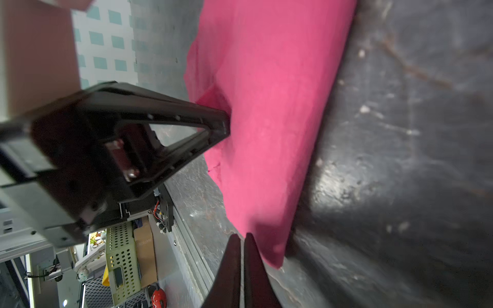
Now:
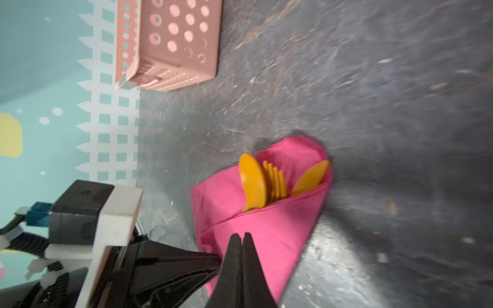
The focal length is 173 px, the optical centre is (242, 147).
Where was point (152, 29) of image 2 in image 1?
out of view
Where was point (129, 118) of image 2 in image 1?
[125, 40]
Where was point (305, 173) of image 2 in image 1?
moved
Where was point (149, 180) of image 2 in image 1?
hidden
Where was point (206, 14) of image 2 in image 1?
out of view
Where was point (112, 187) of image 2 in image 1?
moved
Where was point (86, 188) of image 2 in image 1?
moved
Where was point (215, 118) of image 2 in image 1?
out of view
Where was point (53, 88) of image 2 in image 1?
out of view
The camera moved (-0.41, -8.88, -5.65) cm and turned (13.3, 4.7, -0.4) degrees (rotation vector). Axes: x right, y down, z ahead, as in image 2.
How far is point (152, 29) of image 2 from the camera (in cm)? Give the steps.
Same point in image 1: out of view, so can't triangulate
Estimated depth: about 15.0 cm
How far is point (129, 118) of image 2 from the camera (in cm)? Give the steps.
Same point in image 1: (125, 40)
Lens distortion: small, but non-square pixels can throw off triangulation
Estimated depth: about 61.5 cm
